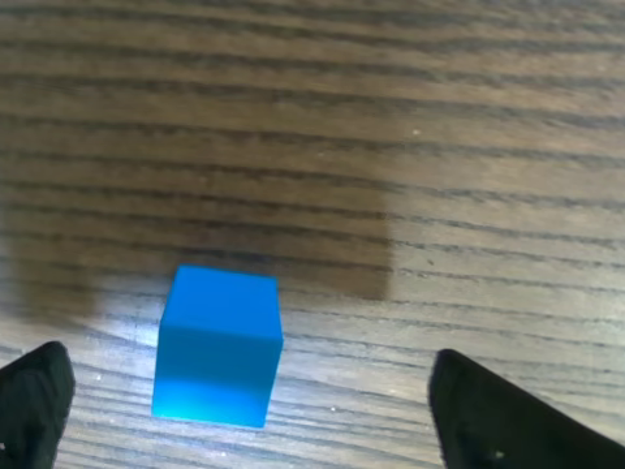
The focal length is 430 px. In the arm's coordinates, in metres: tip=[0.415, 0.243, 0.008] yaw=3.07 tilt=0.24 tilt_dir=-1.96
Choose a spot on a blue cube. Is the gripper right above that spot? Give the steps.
Blue cube: pixel (218, 344)
Spot straight below the gripper: (252, 365)
Gap right in the picture ≈ -0.008 m
Gap up in the picture ≈ 0.009 m
Picture right, in the arm's axes = (cos(yaw), sin(yaw)) = (cos(3.07), sin(3.07)) = (-0.997, 0.072)
Picture up, in the arm's axes = (-sin(yaw), cos(yaw)) = (-0.072, -0.997)
Move = gap right · picture right + gap up · picture up = -0.008 · (-0.997, 0.072) + 0.009 · (-0.072, -0.997) = (0.007, -0.010) m
New position = tip + move = (0.415, 0.243) + (0.007, -0.010) = (0.422, 0.233) m
Distance to move = √(0.007² + (-0.010)²) = 0.012 m
Lined up (within 0.02 m)? 0.012 < 0.02, so yes
